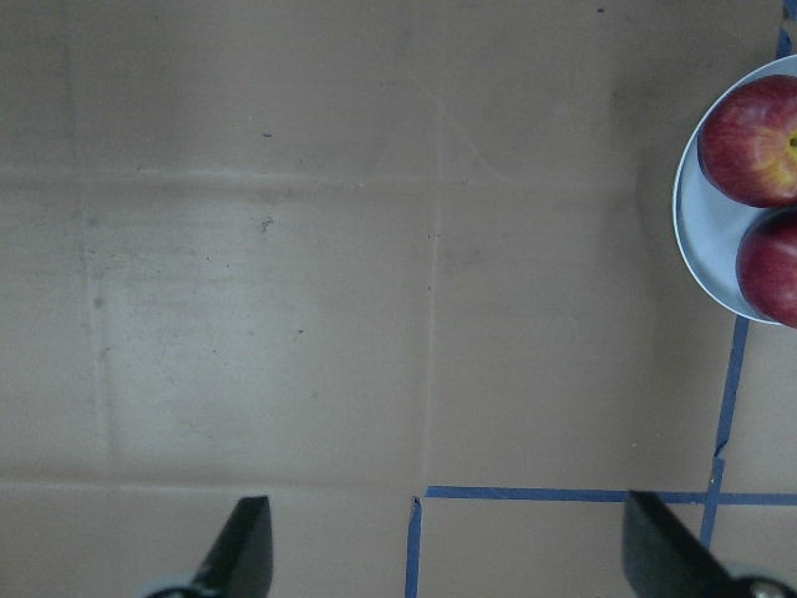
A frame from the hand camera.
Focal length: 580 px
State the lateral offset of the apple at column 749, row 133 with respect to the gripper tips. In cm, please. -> 19.0 to the right
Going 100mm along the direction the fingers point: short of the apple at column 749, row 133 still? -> Yes.
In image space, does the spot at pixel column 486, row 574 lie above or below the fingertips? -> Below.
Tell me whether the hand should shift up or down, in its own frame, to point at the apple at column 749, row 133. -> up
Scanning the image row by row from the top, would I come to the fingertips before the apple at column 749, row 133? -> No.
